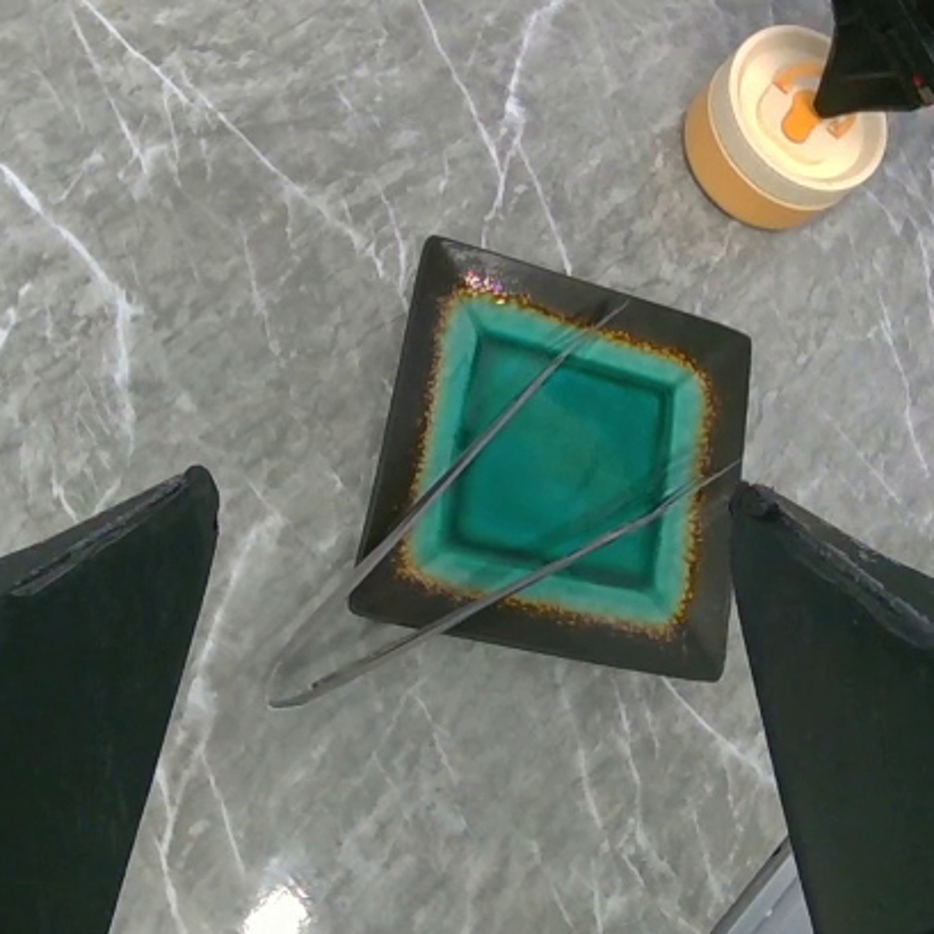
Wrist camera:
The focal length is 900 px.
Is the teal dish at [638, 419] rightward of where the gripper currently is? yes
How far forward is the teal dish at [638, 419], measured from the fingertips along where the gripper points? 0.238 m.
